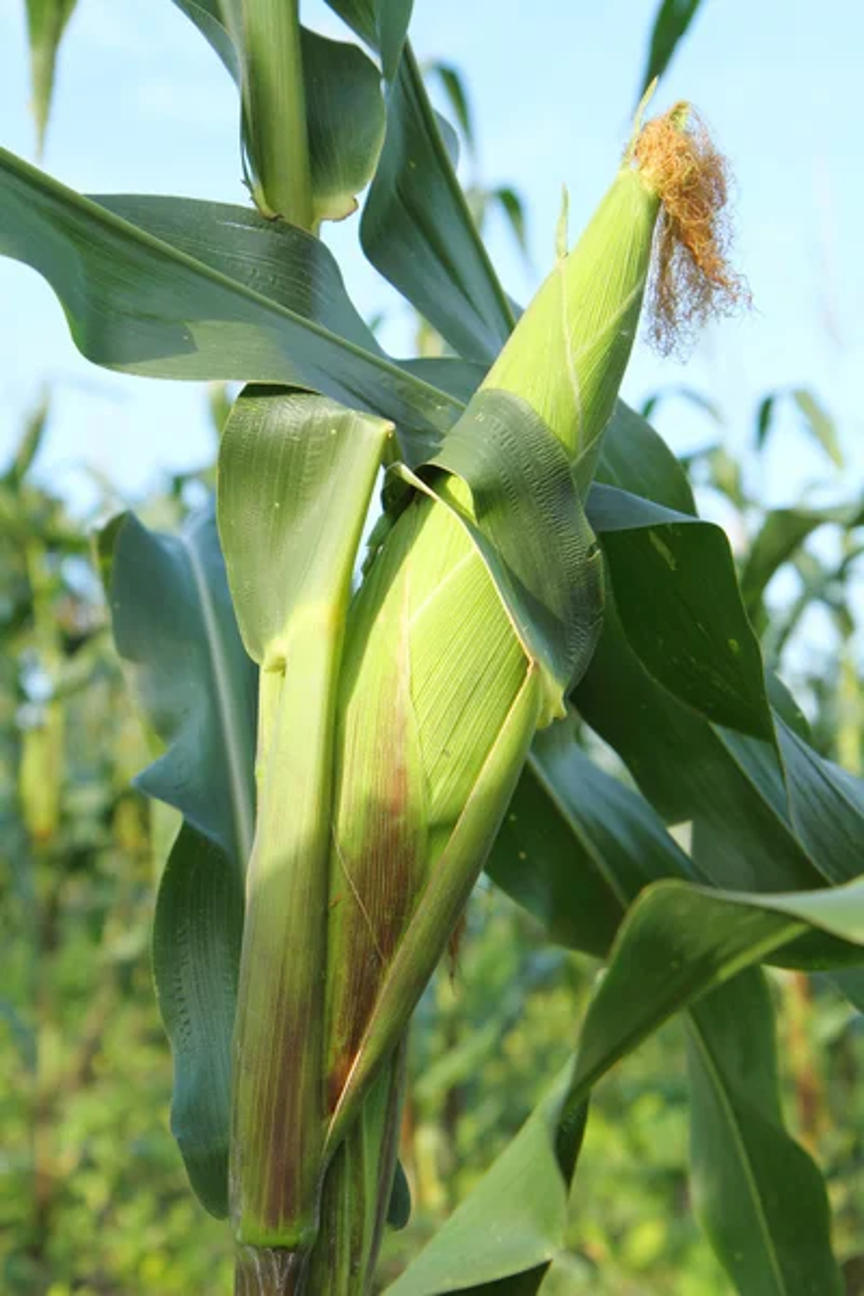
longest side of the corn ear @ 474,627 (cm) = 28.0
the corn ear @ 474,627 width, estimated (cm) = 6.1
